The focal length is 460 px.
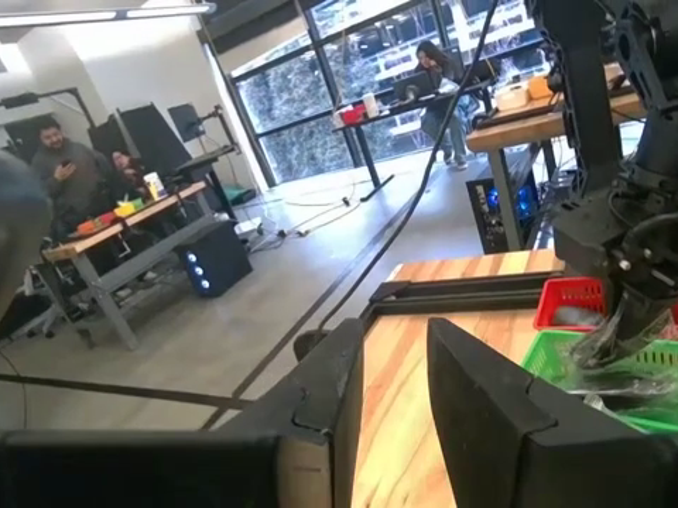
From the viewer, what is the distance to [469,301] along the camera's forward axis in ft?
2.317

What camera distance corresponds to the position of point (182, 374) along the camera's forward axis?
2768 millimetres

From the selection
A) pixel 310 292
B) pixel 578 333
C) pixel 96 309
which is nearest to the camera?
pixel 578 333

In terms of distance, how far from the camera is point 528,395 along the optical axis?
6.6cm

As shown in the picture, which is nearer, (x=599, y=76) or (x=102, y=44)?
(x=599, y=76)

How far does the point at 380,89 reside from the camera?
184.29 inches

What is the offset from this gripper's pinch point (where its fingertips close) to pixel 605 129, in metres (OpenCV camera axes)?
(0.292, -0.164, 0.403)

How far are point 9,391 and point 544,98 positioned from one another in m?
4.042

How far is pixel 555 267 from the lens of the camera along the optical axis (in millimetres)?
730

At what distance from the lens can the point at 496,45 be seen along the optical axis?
3.908 m

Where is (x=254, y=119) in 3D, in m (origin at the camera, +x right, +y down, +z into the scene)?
(-0.971, -1.566, 5.368)

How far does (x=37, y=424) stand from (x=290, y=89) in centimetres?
387.4

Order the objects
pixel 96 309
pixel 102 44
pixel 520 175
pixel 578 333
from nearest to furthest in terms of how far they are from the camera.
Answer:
pixel 578 333, pixel 520 175, pixel 96 309, pixel 102 44

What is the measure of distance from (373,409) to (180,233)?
353.2 cm

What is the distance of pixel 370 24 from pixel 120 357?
3715mm

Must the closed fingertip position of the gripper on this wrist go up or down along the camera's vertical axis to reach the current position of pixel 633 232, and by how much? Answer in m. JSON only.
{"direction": "up", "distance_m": 0.035}

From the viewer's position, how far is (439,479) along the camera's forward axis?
449 mm

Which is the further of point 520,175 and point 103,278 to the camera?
point 103,278

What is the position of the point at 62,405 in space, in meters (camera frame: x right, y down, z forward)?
(-1.757, 0.968, 2.957)

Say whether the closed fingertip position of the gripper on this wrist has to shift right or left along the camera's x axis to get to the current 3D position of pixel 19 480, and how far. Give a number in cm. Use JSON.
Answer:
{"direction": "left", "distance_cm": 3.9}

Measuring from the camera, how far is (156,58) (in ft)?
15.326

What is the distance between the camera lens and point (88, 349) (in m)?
3.722

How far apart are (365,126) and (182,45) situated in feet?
6.923

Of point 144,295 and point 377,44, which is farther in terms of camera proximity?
point 377,44

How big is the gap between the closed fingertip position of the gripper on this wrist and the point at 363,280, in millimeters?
2989

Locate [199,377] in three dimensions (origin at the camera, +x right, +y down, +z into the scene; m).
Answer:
(-0.805, 0.718, 2.679)

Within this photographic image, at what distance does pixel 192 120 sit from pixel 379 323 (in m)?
4.354
